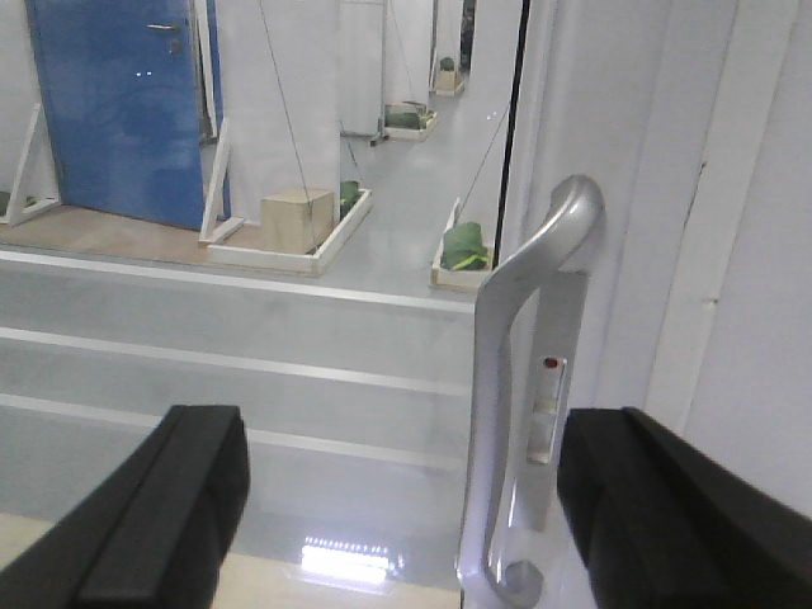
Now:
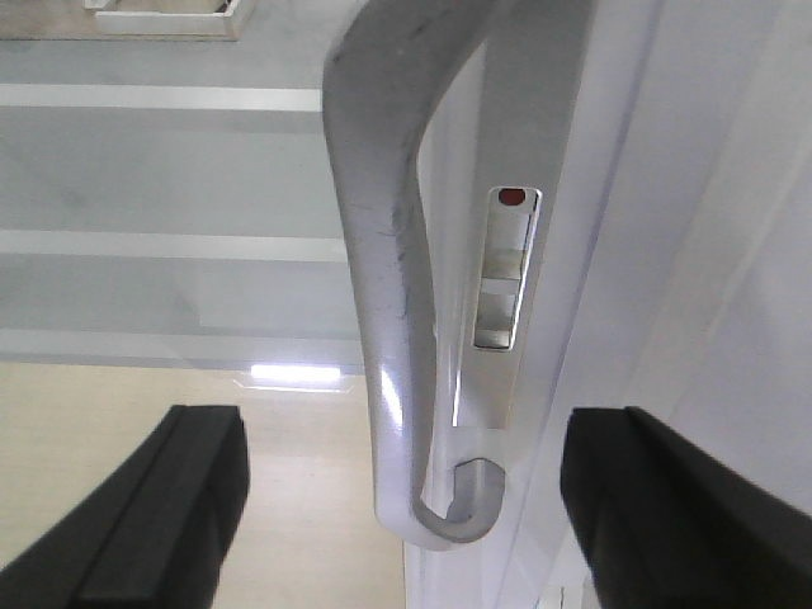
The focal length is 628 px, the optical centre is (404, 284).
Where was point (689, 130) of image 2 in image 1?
[636, 335]
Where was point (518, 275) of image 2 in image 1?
[554, 412]
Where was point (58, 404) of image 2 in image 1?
hidden
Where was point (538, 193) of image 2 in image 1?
[564, 362]
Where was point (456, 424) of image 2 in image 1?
[510, 525]
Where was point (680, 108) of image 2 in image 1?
[630, 324]
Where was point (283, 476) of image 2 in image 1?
out of view
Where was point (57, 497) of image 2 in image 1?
out of view
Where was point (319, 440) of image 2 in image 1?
out of view
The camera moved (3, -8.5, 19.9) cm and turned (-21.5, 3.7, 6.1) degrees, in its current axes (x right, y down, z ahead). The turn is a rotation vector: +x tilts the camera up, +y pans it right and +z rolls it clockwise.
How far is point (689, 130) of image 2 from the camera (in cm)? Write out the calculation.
Same point in image 1: (636, 335)
Lens distortion: small
Without the rotation = (636, 335) rotated by (21.5, -3.7, -6.1) degrees = (592, 71)
Parallax in x = 592 - 689 = -97 px
Pixels from centre = 592 - 404 = 188 px
Depth = (focal length * move right - pixels from centre * move ahead) / parallax = (628 * 3 - 188 * 19.9) / (-97) = (1884 - 3741.2) / (-97) = -1857.2 / (-97) = 19.1 cm
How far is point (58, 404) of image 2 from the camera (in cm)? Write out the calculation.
Same point in image 1: hidden, so can't triangulate
Estimated depth ~ 127.9 cm
